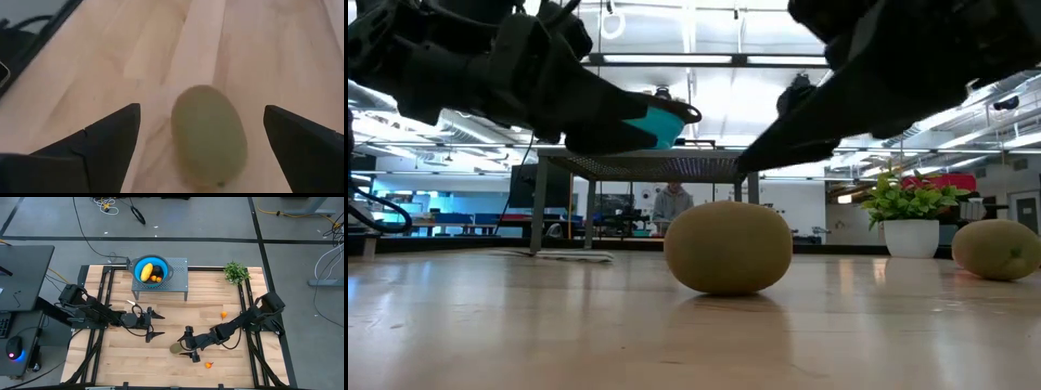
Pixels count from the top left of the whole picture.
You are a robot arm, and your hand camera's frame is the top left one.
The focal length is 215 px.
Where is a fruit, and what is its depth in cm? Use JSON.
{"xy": [209, 135], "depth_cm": 13.4}
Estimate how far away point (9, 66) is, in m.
0.207
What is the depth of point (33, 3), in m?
0.294
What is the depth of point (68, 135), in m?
0.180
